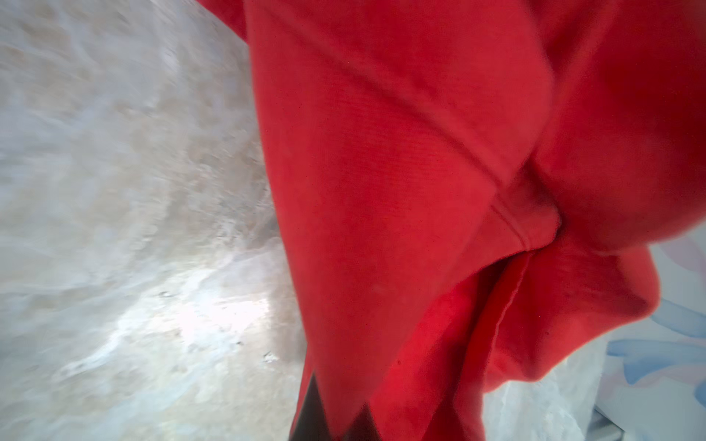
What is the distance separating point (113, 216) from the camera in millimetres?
127

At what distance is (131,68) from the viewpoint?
0.388 feet

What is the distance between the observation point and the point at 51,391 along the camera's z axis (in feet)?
0.434

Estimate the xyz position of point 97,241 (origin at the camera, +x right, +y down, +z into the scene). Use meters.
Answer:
(-0.122, 0.011, 0.127)

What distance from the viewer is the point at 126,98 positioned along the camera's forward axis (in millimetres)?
120

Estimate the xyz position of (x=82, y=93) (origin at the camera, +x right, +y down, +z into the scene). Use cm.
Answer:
(-11.8, -5.5, 11.5)

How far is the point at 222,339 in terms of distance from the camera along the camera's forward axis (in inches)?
6.04

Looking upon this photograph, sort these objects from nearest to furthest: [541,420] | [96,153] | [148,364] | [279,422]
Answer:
[96,153], [148,364], [279,422], [541,420]

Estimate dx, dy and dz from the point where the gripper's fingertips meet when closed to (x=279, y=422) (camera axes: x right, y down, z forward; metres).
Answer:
(-0.039, 0.085, 0.081)

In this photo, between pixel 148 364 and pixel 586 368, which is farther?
pixel 586 368

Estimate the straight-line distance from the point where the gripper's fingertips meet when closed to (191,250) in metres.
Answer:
0.098

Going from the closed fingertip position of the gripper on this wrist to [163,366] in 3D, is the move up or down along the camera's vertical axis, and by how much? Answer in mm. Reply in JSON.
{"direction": "down", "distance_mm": 32}

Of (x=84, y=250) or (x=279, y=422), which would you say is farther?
(x=279, y=422)

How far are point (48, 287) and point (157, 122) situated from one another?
9.5cm

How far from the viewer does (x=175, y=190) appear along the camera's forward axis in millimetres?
132

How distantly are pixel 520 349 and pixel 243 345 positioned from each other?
17.9 cm

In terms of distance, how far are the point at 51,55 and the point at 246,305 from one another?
5.72 inches

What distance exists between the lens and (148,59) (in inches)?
4.71

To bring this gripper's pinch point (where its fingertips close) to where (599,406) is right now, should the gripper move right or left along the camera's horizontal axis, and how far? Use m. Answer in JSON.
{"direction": "right", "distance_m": 0.372}

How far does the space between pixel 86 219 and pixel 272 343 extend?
0.120m

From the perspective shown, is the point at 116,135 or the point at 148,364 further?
the point at 148,364

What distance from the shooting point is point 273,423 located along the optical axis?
0.174 metres

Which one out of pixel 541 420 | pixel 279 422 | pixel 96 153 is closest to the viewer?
pixel 96 153

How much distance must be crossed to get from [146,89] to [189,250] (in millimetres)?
79

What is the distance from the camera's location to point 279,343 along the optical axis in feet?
0.540

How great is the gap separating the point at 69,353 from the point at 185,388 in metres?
0.062

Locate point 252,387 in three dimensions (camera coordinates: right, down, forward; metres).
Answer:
(-0.055, 0.105, 0.165)
